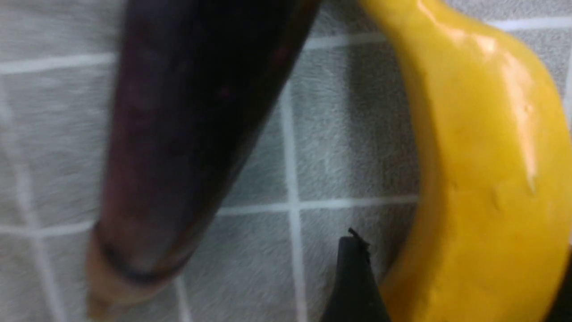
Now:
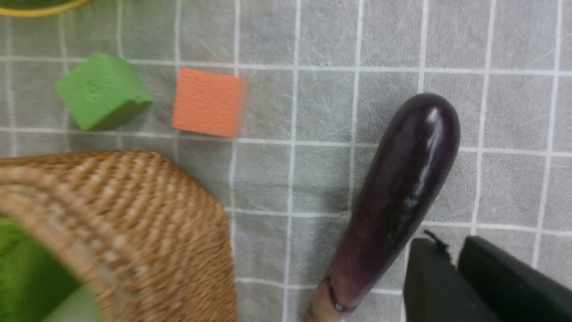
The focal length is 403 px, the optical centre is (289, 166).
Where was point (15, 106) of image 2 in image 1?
out of view
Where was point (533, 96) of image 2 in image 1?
out of view
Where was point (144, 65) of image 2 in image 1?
out of view
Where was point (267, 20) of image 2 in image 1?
out of view
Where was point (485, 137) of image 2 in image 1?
out of view
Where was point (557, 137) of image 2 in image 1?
out of view
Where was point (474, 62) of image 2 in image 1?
out of view
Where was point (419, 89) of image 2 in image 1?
out of view
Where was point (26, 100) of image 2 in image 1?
out of view
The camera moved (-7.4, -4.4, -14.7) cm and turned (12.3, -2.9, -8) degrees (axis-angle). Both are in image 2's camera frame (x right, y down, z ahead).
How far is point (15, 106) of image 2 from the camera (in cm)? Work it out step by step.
Same point in image 1: out of view, so can't triangulate
Estimated depth ≈ 29.2 cm
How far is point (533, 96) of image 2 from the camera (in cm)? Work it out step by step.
Same point in image 1: out of view, so can't triangulate
Estimated depth ≈ 24.6 cm
